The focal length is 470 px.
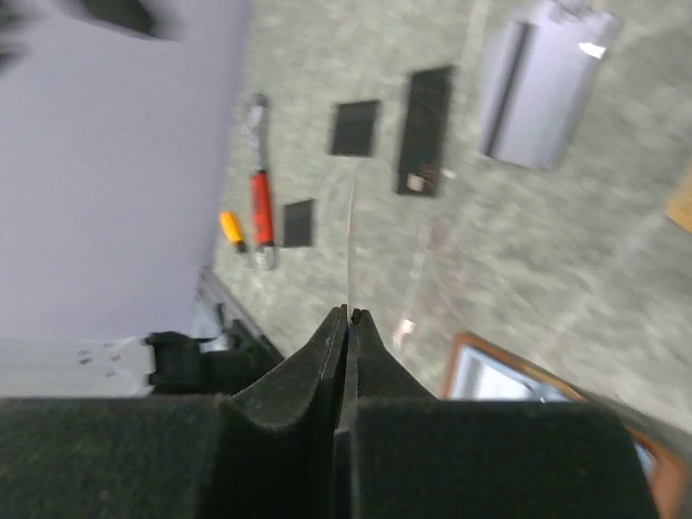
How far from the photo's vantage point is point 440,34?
364mm

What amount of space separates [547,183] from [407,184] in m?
0.132

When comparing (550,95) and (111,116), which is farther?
(111,116)

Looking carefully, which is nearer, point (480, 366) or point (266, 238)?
point (480, 366)

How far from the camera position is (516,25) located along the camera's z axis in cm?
29.8

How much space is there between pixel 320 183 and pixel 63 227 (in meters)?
0.443

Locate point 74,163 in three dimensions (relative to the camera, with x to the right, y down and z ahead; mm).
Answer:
(-394, -139, 695)

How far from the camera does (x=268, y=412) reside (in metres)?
0.069

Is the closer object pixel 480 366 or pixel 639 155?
pixel 639 155

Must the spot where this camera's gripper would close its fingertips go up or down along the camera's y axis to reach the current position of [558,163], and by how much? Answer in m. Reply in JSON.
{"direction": "up", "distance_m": 0.075}

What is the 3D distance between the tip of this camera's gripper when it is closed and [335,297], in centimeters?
33.0

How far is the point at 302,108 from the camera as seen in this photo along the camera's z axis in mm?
562

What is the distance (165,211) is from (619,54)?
69.7 cm

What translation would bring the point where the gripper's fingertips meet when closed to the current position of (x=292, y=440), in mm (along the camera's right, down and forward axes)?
(-7, -1, -105)

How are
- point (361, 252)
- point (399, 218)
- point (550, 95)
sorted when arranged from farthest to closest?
point (361, 252)
point (399, 218)
point (550, 95)

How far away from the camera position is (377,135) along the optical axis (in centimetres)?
42.9

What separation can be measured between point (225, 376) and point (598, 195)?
0.465m

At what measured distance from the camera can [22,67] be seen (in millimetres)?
629

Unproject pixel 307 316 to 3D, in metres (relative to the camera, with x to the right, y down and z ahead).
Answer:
(-0.042, 0.063, 0.529)

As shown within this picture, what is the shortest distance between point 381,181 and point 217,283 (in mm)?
458

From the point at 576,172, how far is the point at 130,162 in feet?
2.184

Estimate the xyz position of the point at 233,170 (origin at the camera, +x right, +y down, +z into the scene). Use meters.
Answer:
(-0.180, -0.143, 0.761)

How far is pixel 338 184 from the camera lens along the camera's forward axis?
1.584 feet

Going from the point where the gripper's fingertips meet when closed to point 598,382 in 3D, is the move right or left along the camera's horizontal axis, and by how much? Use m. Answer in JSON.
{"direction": "right", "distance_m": 0.135}

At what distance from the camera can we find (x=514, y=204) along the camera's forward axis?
0.298 metres

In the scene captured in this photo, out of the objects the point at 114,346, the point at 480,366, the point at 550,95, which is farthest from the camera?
the point at 114,346

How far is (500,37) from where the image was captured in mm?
312
